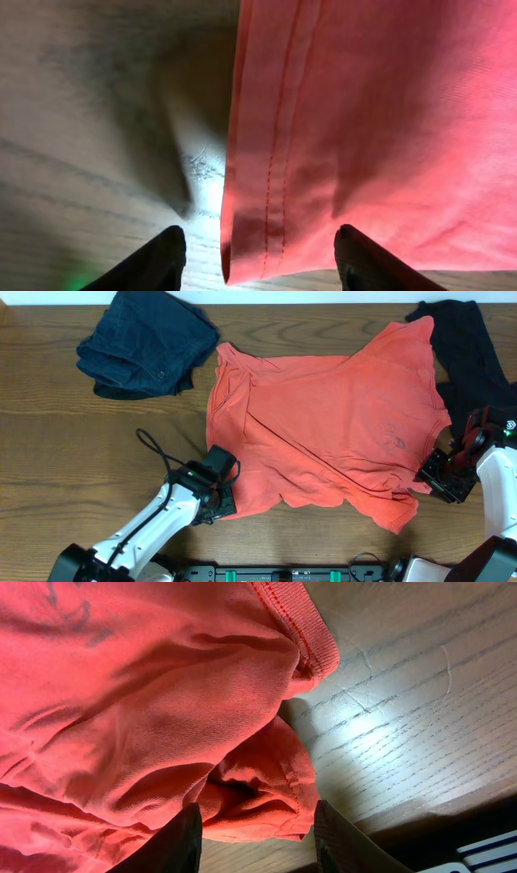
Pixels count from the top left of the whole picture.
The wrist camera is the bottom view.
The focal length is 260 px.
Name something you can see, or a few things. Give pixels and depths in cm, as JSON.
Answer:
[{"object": "shirt", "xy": [146, 703], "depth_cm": 14.2}, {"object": "ribbed collar", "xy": [311, 639], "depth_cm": 14.0}]

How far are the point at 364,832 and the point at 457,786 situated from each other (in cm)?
7.9

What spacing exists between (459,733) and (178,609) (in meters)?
0.18

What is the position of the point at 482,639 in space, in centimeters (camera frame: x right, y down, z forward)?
(11.8, -4.5, 13.5)

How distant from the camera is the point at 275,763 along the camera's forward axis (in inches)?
6.03

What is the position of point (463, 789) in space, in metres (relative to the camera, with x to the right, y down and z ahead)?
(0.150, 0.046, 0.187)

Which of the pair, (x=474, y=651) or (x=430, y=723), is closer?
(x=474, y=651)

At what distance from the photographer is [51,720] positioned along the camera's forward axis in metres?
0.17

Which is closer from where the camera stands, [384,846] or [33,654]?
[33,654]

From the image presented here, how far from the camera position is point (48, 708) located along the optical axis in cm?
17.1

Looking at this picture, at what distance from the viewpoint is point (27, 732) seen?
17.7 centimetres

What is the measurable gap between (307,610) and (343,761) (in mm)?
104

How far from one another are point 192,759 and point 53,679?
0.349 feet

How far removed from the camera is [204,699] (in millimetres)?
136

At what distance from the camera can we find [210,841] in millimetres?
249

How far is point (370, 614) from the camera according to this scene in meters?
0.13

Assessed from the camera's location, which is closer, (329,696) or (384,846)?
(329,696)

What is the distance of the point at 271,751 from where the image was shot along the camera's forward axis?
6.11 inches
